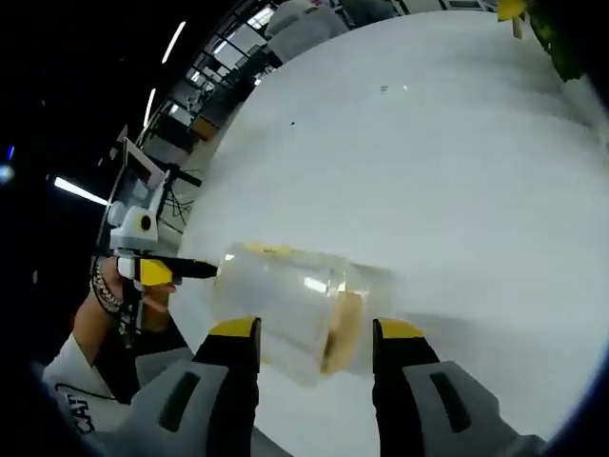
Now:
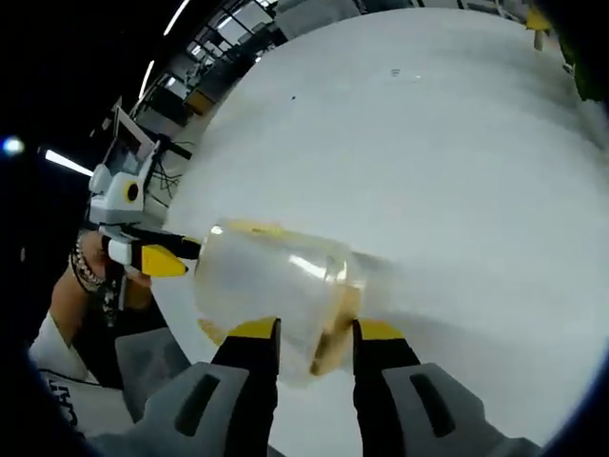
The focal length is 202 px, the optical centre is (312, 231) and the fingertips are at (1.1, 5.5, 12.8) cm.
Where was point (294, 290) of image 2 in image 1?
[301, 301]
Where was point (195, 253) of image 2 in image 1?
[212, 274]
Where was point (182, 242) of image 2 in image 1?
[194, 262]
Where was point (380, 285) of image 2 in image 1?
[381, 291]
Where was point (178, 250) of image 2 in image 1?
[192, 271]
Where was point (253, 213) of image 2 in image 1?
[263, 236]
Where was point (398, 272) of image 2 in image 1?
[399, 278]
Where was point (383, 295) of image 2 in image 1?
[385, 300]
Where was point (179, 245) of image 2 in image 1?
[192, 265]
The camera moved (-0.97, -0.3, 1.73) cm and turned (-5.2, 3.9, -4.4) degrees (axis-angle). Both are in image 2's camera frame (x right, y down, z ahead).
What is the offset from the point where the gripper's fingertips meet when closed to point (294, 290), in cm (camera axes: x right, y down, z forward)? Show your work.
In image 1: (301, 301)
Lens distortion: small
Corrected for the turn = (301, 301) rotated by (5.2, -3.9, 4.4) degrees = (283, 280)
Shift in x = 283 - 294 = -11 px
Pixels from centre = 283 - 312 = -29 px
Depth = (focal length * move right - pixels from centre * move ahead) / shift = (202 * (-0.97) - (-29) * 1.73) / (-11) = (-195.94 - (-50.17)) / (-11) = -145.77 / (-11) = 13.3 cm
Right of the camera = (x - centre x) * depth / focal length = (294 - 312) * 13.3 / 202 = -1.2 cm
Down from the camera = (y - centre y) * depth / focal length = (290 - 231) * 13.3 / 202 = 3.9 cm
From the fingertips = (right, down, depth) - fingertips = (-1.2, 3.9, 13.3) - (1.1, 5.5, 12.8) = (-2.3, -1.6, 0.5) cm
Between the fingers? maybe
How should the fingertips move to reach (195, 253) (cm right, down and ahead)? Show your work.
In image 1: (212, 274)
Lens distortion: too large to triangulate
Estimated depth ≈ 21.6 cm
Right of the camera ≈ -14.3 cm
Down from the camera ≈ 2.7 cm
From the fingertips = (right, down, depth) - fingertips = (-14.3, 2.7, 21.6) - (1.1, 5.5, 12.8) = (-15.4, -2.8, 8.8) cm
Between the fingers? no
